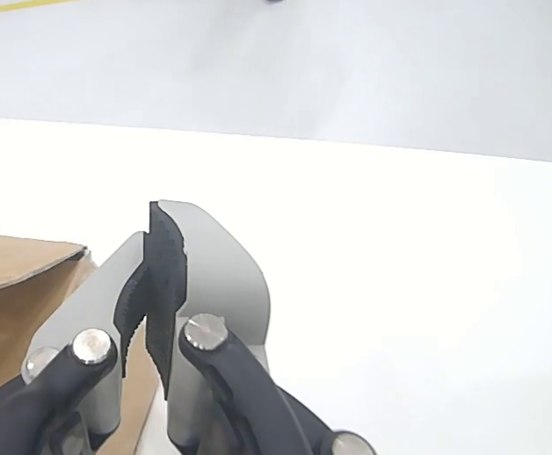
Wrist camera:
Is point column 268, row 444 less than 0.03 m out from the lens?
no
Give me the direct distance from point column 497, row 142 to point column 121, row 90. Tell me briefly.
Roughly 1.3 m in a straight line.
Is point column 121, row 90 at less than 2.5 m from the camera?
yes
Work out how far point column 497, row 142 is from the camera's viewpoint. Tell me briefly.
Roughly 1.2 m.
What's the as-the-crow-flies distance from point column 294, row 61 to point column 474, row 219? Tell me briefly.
roughly 1.3 m
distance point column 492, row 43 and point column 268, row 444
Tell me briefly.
Straight line: 1.7 m.
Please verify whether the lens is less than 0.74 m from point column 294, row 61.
no
